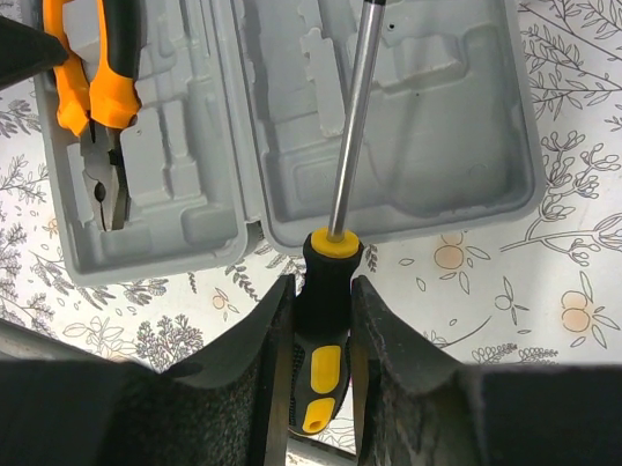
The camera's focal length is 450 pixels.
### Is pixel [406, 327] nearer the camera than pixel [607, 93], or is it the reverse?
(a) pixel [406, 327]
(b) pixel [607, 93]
a

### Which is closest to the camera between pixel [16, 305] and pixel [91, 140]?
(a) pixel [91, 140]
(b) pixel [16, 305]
a

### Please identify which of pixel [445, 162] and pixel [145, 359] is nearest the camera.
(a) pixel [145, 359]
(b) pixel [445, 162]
b

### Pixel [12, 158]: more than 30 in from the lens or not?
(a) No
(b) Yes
a

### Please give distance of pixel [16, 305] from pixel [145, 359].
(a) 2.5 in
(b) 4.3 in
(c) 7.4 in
b

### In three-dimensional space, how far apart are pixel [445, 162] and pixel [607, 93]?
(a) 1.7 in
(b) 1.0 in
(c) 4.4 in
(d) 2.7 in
d

